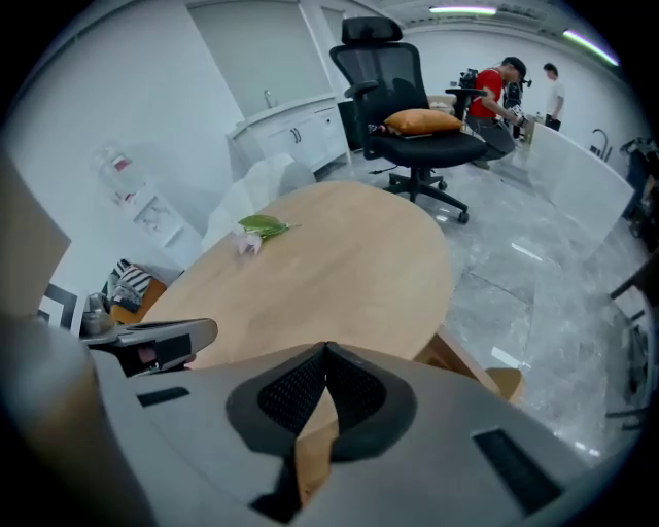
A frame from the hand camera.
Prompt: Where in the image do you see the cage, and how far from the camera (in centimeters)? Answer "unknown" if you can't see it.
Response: unknown

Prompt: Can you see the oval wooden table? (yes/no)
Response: yes

